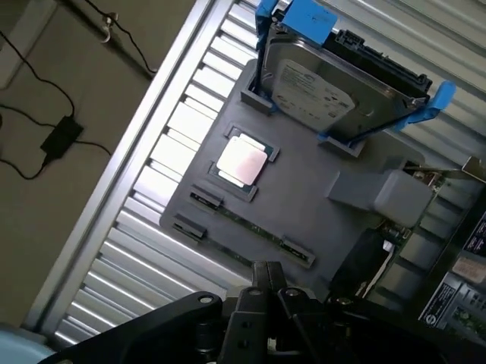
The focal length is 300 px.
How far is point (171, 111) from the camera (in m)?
0.327
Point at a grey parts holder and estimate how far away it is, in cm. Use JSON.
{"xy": [289, 208], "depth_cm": 31.8}
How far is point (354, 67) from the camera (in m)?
0.167
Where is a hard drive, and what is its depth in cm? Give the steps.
Location: (338, 87)
Edges: (267, 43), (396, 118)
Size in the image = √((396 − 267)² + (118 − 43)²) = 149 px
Actual size ≈ 9.7 cm
Distance from the camera = focal length × actual size ÷ size in the image = 300 × 9.7 ÷ 149 = 19.5 cm
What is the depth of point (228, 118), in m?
0.317
